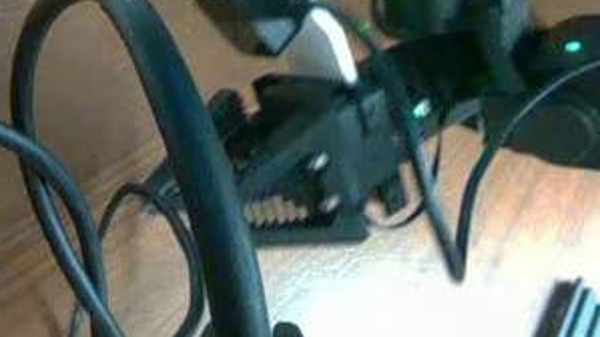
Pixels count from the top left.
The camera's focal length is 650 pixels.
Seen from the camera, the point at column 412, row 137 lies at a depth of 0.327m.
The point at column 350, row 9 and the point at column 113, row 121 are 0.311m apart.
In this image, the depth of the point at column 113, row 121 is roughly 0.462m.
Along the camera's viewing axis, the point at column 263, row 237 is 0.293m out.
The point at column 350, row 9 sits 0.674m from the camera.
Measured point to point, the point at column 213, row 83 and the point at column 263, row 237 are 0.264m apart.
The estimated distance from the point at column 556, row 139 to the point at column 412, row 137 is 0.069m.
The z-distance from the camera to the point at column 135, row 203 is 0.445m.
